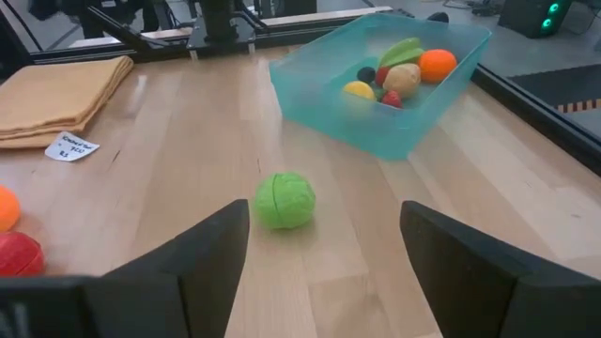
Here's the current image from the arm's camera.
**Turned a quarter turn clockwise, would the orange fruit at pixel [437, 62] sit above the green ball in the picture?**
no

**With pixel rows counted downward from the top edge, which has the larger row number, the green ball or the orange fruit at pixel [437, 62]?**
the green ball

**Which is nearer to bumping into the top border of the picture: the green ball or the orange fruit at pixel [437, 62]?**
the orange fruit

**In the camera image, which way should you move to go from the orange fruit at pixel [437, 62] toward the green ball, left or right?**
left

**A rangefinder aimed at the orange fruit at pixel [437, 62] accidentally measured the green ball instead. Is the resulting reading for the orange fruit at pixel [437, 62] too low or too high?**
too low

